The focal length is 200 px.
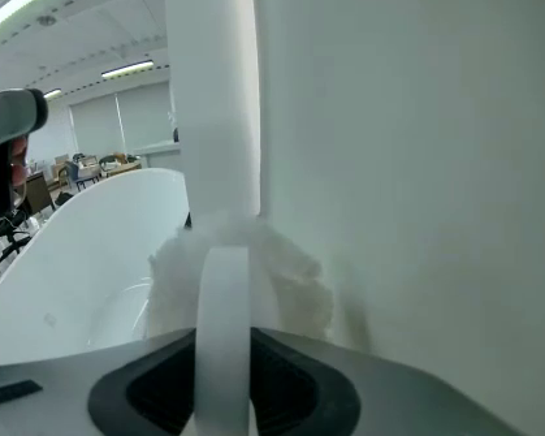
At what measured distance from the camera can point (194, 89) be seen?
340 millimetres

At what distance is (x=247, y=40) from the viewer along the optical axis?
317 millimetres

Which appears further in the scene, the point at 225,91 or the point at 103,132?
the point at 103,132

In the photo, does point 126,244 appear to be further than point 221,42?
Yes

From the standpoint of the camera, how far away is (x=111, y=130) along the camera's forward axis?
4098 mm

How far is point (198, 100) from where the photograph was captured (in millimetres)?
353

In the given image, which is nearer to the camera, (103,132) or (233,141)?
(233,141)

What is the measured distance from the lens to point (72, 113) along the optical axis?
11.200 ft

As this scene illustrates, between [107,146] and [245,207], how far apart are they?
622.7cm

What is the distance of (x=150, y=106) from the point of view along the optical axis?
13.783ft

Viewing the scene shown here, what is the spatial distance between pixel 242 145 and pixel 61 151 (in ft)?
21.637

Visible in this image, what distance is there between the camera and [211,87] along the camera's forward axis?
13.63 inches

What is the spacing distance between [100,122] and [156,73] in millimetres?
2221

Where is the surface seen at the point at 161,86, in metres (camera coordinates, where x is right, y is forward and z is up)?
(-2.722, 4.061, 3.522)

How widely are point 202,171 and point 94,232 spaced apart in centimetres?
67.7

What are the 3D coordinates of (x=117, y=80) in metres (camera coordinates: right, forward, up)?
(-3.605, 3.308, 3.522)

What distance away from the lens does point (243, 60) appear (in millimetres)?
333

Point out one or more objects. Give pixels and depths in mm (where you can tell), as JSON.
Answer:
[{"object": "flat white loop handle", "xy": [226, 333]}, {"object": "glossy white oval bathtub", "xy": [94, 234], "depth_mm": 639}]
